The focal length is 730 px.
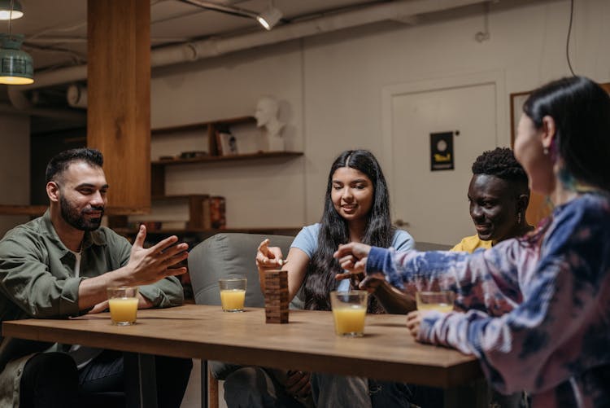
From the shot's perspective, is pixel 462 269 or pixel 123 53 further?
pixel 123 53

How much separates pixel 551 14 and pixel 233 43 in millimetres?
2929

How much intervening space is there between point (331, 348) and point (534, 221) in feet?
13.3

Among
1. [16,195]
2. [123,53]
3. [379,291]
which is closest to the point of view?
[379,291]

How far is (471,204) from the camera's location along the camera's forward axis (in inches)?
114

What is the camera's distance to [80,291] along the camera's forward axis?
2215 mm

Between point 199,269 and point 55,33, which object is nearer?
point 199,269

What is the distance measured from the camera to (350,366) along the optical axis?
142cm

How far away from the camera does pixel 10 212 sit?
180 inches

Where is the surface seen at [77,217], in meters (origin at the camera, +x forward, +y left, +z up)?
(2.60, 0.81, -0.05)

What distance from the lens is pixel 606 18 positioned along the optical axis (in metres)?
5.45

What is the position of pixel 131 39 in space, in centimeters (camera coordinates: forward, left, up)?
(486, 115, 109)

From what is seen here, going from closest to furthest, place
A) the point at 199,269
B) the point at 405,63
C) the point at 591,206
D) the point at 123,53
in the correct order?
the point at 591,206
the point at 199,269
the point at 123,53
the point at 405,63

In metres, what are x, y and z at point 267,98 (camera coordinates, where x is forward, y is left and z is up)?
(7.07, 0.37, 1.02)

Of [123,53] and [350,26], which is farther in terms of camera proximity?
[350,26]

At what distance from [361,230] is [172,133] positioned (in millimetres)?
5544

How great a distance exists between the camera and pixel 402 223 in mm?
6438

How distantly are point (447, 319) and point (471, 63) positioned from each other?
16.1 ft

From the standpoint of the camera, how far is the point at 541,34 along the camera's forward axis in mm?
5738

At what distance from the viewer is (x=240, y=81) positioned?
7.52 metres

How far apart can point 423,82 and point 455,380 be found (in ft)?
17.1

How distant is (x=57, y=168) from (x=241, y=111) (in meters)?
4.85

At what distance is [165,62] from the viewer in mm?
7520
